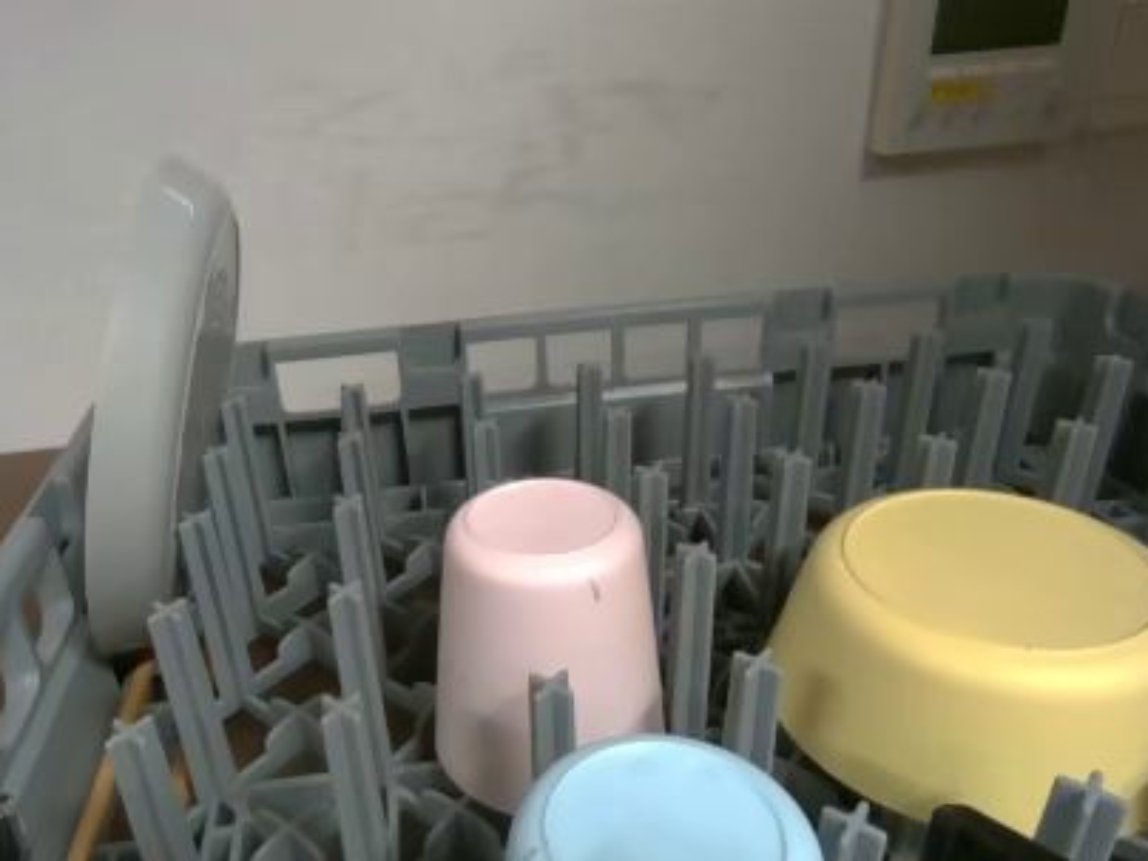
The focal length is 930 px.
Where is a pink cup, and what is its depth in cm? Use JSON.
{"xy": [544, 578], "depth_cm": 25.2}
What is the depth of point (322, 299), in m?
0.602
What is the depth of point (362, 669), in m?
0.289
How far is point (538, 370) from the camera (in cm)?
48.9
